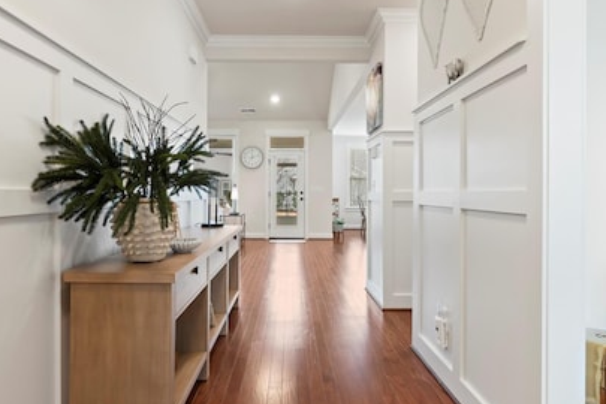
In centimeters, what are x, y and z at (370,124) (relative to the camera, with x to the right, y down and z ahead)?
(69, -80, 442)

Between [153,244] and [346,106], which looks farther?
[346,106]

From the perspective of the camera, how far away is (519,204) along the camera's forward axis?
1500mm

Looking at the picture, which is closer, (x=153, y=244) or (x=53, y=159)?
(x=53, y=159)

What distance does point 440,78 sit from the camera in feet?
7.58

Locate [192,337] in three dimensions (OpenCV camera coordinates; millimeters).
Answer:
(-580, 704, 2249)

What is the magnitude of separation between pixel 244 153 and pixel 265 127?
0.69 m

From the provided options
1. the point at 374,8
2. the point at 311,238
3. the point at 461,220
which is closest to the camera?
the point at 461,220

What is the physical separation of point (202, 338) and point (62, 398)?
761 millimetres

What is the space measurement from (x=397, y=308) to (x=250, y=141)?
239 inches

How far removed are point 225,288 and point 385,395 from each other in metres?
1.28

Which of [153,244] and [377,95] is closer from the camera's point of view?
[153,244]

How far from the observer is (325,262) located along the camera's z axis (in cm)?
608

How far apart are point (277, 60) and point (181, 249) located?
2959 millimetres

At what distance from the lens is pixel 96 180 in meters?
1.46

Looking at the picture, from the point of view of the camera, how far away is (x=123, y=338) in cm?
150

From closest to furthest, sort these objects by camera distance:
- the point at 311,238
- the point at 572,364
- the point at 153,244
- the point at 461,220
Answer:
the point at 572,364 → the point at 153,244 → the point at 461,220 → the point at 311,238

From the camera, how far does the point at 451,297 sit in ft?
7.05

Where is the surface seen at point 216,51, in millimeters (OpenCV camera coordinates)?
(-878, -1520, 4283)

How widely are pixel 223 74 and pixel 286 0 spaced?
3703mm

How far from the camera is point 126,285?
150cm

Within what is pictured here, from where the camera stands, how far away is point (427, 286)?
2.51 m

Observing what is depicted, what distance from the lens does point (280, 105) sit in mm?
8308
